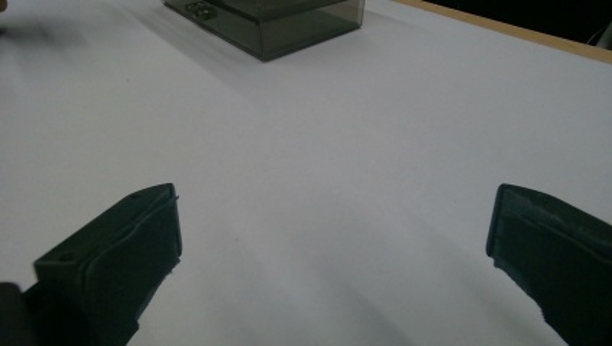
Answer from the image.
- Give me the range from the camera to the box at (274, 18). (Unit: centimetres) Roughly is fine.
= 27
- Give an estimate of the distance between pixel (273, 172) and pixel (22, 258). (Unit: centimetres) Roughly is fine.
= 12
